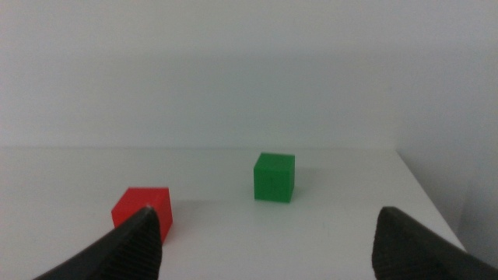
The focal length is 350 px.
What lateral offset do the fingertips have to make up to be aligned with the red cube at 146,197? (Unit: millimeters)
left: 128

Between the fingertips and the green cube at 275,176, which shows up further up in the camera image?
the green cube at 275,176

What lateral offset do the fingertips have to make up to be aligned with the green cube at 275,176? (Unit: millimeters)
right: 27

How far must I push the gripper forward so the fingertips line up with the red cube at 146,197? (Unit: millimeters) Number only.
265

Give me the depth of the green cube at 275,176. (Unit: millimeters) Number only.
476

